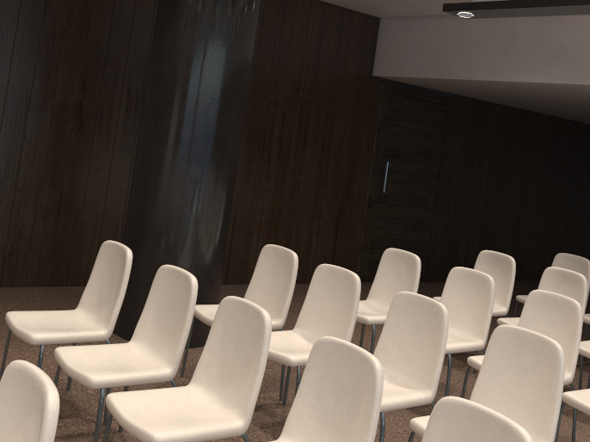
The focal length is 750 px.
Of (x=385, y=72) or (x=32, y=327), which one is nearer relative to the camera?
(x=32, y=327)

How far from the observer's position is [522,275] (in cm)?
1154

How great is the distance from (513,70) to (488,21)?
2.03 feet

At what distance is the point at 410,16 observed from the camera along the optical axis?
27.7 ft

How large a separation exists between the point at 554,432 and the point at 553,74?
4463mm

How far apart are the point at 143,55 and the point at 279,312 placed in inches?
124

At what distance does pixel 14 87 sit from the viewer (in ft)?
20.1

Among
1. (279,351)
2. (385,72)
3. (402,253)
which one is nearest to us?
(279,351)

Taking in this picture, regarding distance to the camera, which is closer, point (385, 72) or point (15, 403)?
point (15, 403)

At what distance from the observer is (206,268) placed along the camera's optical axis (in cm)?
562

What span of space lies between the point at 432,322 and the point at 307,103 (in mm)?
4601

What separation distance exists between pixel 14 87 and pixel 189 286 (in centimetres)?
338

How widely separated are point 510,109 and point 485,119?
1.91ft

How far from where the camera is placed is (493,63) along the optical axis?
7627 mm

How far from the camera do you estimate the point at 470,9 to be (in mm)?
6442

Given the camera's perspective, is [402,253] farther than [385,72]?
No

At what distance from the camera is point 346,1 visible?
26.2 feet

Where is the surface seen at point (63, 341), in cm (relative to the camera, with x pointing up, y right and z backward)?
(-60, -117, -389)

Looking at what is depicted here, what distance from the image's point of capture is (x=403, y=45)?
851cm

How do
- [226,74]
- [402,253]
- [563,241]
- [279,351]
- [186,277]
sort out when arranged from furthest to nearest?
[563,241], [402,253], [226,74], [279,351], [186,277]

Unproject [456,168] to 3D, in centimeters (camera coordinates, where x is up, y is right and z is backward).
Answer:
(71, 213, -1016)

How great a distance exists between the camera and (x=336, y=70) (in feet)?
27.8

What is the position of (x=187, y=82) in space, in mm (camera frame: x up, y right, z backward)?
(986, -776, -5331)
